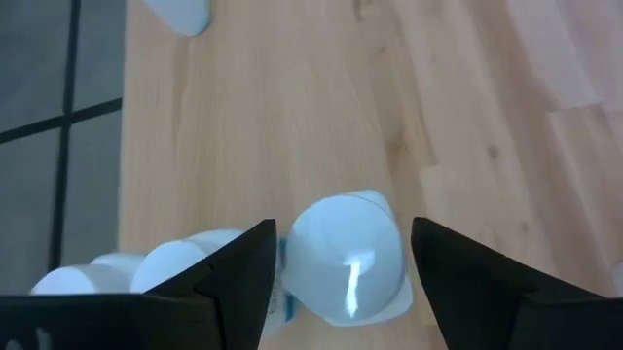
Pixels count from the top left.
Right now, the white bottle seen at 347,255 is 1.3 centimeters from the gripper tips.
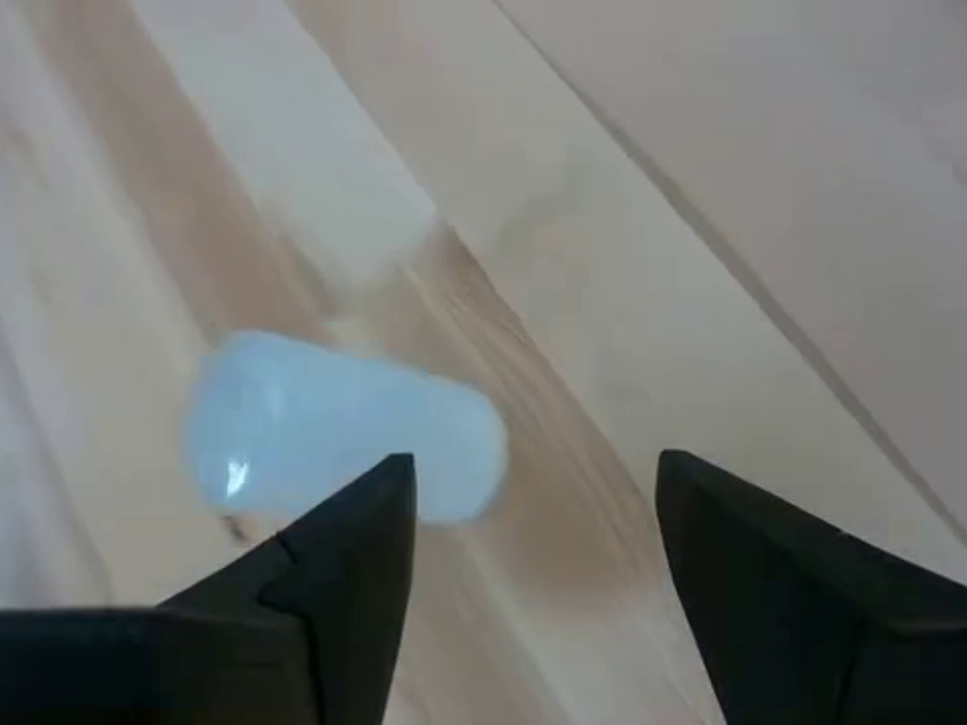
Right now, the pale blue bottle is 7.7 centimeters from the gripper tips.
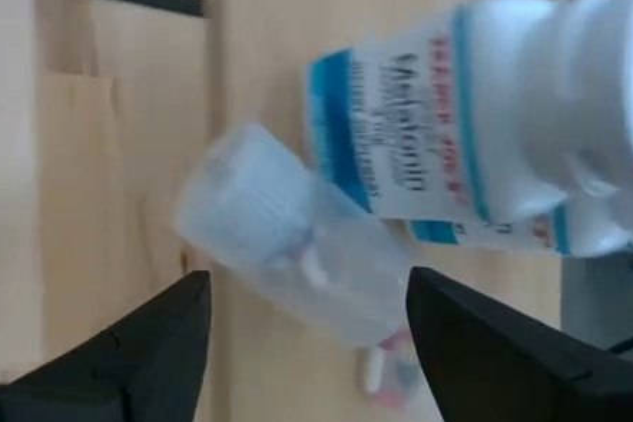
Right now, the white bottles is 5.8 centimeters from the gripper tips.
